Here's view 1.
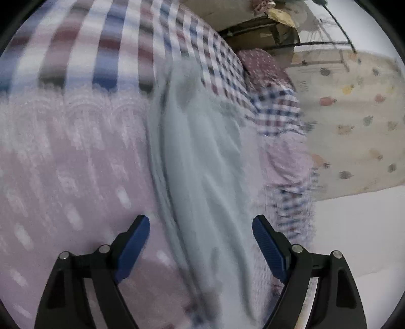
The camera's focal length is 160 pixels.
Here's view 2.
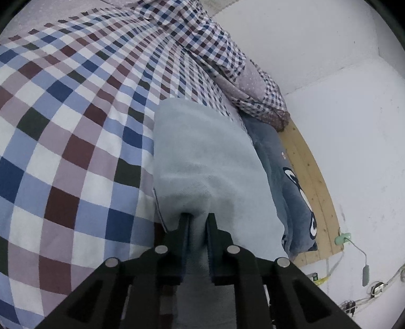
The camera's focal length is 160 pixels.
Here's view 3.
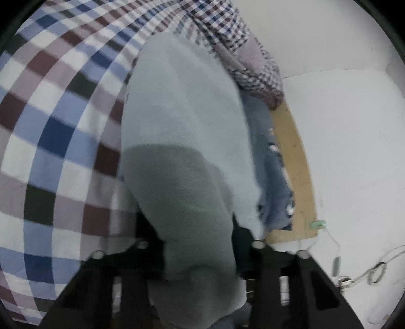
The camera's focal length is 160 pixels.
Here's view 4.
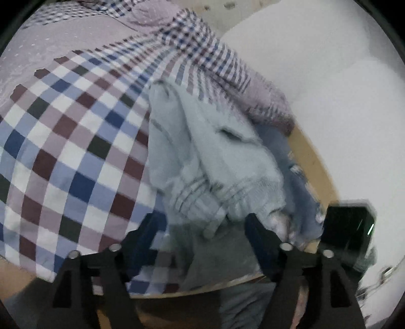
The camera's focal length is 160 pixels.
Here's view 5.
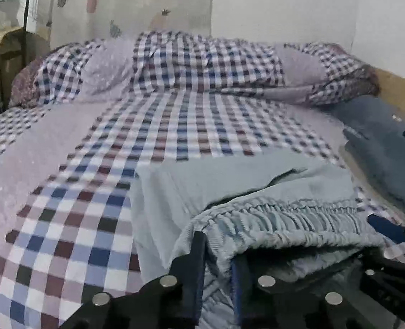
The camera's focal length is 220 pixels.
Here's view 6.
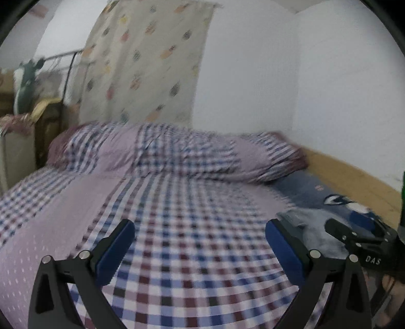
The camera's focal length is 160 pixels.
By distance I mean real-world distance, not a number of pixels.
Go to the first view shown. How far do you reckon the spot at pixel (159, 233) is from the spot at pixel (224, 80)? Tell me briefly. Just about 36.1 centimetres.
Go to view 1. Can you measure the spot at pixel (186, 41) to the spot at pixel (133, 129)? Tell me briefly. My estimate is 22.5 centimetres.
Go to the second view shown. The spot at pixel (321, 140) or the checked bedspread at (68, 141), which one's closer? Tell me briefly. Pretty sure it's the checked bedspread at (68, 141).
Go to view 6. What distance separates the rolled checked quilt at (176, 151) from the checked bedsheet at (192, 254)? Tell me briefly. Just about 62.3 centimetres.
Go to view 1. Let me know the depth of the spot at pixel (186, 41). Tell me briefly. Depth: 20.6 centimetres.
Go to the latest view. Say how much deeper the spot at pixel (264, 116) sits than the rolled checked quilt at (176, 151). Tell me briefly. That's about 49.4 centimetres.
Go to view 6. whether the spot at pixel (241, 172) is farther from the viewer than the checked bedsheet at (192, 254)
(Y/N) Y
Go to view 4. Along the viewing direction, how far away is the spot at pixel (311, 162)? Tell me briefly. 113.6 centimetres, roughly.
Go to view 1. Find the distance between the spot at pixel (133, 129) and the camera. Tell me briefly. I'd say 11.8 centimetres.
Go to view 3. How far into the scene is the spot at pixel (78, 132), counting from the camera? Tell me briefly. Its depth is about 10.4 centimetres.
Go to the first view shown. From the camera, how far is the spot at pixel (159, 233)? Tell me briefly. 13.3 centimetres from the camera.
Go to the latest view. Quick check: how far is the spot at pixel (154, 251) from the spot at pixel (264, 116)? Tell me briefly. 142.9 centimetres
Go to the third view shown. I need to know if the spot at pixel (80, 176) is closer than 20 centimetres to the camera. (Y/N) Y
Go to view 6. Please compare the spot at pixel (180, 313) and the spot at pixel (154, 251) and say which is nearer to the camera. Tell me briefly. The spot at pixel (180, 313) is closer to the camera.
